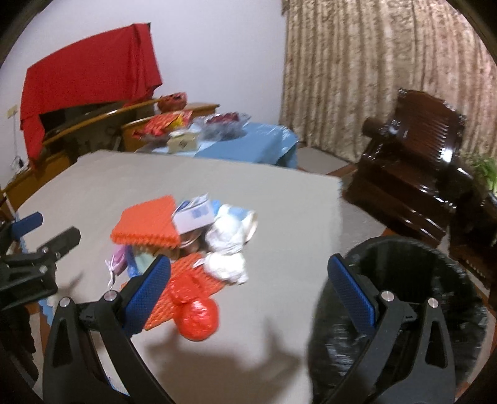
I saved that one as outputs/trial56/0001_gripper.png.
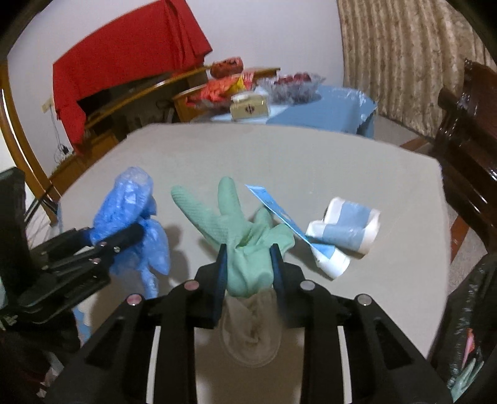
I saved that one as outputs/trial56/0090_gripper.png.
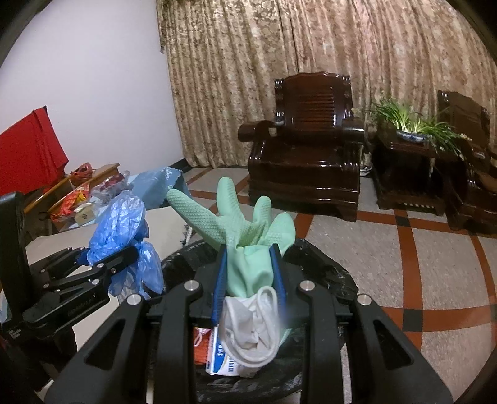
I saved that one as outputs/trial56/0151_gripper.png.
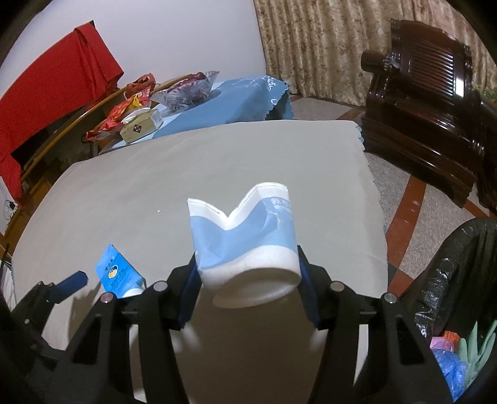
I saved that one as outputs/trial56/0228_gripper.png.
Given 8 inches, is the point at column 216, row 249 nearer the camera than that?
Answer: yes
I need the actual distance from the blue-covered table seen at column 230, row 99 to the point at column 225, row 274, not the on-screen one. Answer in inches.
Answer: about 22.4 inches
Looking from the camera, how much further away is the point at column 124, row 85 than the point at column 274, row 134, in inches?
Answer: about 31.5 inches
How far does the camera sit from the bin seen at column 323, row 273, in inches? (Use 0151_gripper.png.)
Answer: about 10.2 inches
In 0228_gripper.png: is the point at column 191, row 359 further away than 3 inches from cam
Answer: yes
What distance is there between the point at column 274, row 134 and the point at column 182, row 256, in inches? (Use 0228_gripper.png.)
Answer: about 9.2 inches
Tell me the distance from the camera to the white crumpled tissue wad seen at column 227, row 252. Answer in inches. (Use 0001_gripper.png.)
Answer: about 9.9 inches
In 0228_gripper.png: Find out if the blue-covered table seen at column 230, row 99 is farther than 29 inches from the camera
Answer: no
